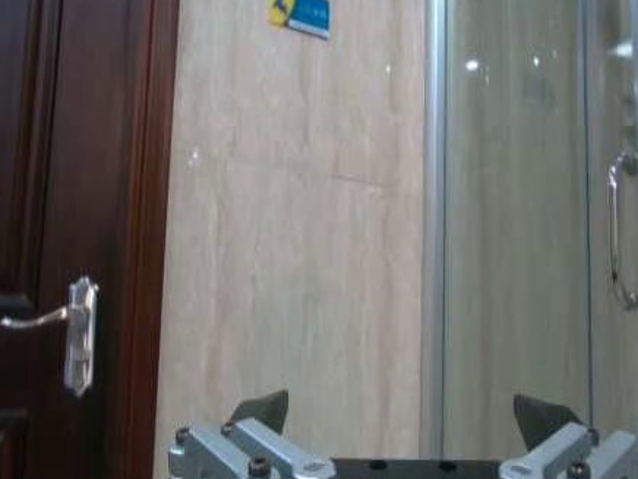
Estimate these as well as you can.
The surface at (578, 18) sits 0.69 meters from the camera.
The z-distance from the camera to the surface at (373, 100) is 0.98 meters.
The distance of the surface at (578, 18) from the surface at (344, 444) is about 0.68 meters.
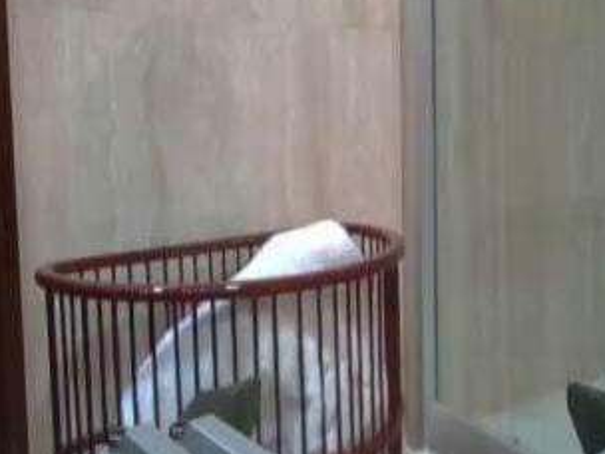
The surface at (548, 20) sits 0.70 meters from the camera.
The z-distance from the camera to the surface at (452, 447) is 0.87 meters.
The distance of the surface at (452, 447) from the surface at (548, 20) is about 0.44 meters.
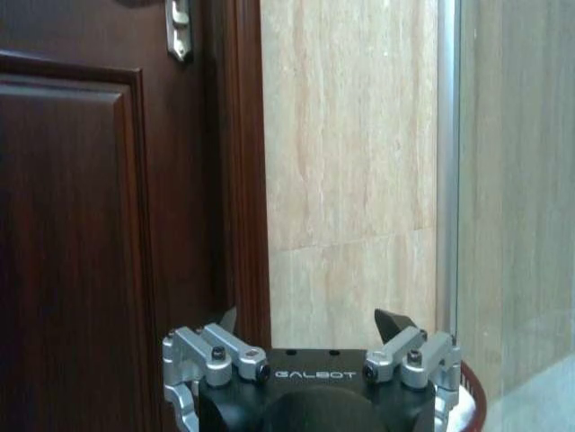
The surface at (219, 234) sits 0.54 meters from the camera.
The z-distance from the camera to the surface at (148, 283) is 0.55 meters.
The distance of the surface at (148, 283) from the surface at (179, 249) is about 0.07 meters.
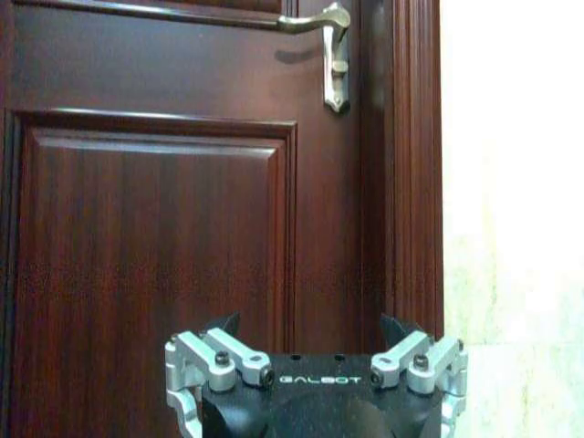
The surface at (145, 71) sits 0.48 meters from the camera.
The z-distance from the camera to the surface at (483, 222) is 0.43 meters.
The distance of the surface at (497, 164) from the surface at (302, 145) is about 0.30 meters.
